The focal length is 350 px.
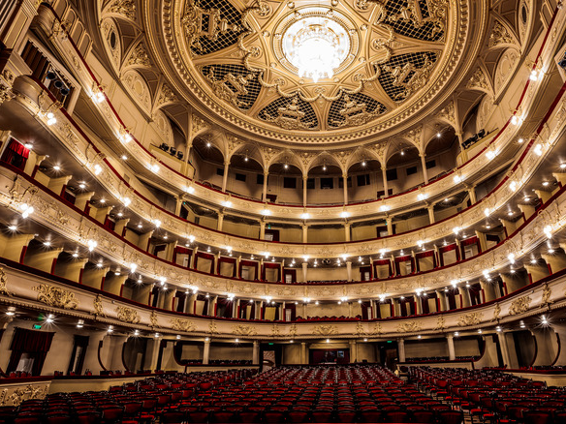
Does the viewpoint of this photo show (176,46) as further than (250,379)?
Yes

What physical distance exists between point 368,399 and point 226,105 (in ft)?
79.5

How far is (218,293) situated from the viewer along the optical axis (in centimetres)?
2302

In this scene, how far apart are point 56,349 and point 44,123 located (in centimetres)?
949

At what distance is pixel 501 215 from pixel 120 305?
19.5 m

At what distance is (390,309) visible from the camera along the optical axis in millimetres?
24311

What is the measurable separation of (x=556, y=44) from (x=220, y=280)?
830 inches

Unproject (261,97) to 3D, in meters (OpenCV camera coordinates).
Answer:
(-1.55, -8.82, 27.00)

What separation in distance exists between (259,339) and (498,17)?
2358 cm

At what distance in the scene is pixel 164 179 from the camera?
77.0 feet

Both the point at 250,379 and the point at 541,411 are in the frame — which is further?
the point at 250,379

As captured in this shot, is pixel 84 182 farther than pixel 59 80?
Yes

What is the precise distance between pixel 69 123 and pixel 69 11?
5514 mm

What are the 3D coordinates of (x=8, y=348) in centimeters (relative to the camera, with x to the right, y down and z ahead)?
(-992, 501, 1388)

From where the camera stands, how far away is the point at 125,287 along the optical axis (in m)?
20.8

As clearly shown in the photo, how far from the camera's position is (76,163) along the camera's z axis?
14.9 meters

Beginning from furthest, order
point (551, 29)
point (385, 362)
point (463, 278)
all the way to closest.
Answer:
1. point (385, 362)
2. point (463, 278)
3. point (551, 29)

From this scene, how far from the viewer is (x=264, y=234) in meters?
28.2

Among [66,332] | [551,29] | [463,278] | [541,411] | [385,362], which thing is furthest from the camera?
[385,362]

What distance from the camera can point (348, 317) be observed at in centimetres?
2551

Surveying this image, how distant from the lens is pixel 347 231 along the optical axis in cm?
2787

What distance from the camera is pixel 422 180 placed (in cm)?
2908

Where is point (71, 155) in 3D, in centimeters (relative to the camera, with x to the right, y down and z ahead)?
(-803, -218, 1432)
